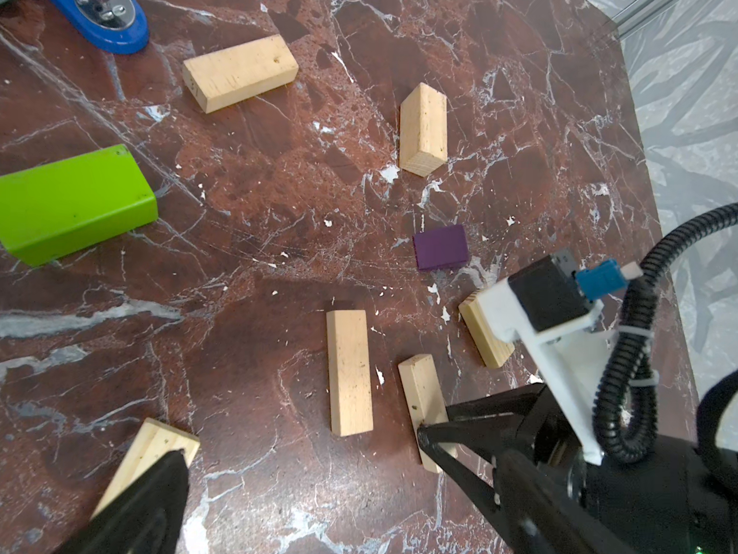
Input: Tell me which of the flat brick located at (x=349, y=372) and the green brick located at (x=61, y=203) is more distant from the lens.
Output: The flat brick.
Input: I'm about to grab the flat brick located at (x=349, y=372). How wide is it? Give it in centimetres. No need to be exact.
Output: 3 centimetres.
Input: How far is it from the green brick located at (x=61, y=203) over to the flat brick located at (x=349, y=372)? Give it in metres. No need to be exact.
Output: 0.17 metres.
